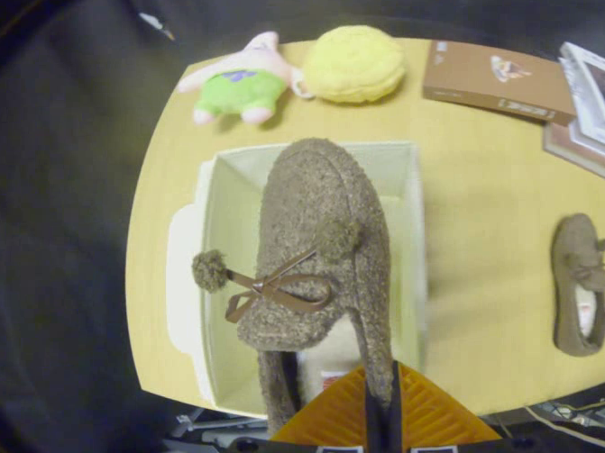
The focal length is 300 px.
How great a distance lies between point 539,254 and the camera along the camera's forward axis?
32.0cm

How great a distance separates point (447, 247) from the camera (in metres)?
0.355

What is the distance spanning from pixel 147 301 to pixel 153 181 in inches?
9.41

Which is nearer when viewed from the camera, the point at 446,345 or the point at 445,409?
the point at 445,409

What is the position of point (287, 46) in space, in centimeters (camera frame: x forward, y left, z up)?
(55.7, 7.4, 46.7)

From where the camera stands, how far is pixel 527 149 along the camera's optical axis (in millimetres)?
365

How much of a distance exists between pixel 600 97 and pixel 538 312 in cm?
43.8

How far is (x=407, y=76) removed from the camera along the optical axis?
442mm

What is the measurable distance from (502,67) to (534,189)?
0.259 m

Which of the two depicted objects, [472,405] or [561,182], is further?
[561,182]

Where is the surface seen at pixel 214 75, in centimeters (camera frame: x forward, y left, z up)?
(41.9, 16.9, 28.6)

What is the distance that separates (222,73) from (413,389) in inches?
20.56

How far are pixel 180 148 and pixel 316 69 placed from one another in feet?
0.927

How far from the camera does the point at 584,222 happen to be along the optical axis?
0.265 m

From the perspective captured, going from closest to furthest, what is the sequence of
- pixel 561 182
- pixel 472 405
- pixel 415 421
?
pixel 415 421 → pixel 472 405 → pixel 561 182

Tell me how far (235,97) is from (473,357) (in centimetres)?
56.0

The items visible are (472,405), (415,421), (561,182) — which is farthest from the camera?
(561,182)

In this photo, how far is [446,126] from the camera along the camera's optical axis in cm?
40.1

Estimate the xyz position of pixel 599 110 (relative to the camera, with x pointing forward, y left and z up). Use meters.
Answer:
(0.256, -0.442, 0.247)

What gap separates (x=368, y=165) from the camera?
28.5 cm

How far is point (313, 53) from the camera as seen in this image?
1.332 feet

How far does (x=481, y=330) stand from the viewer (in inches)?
12.41
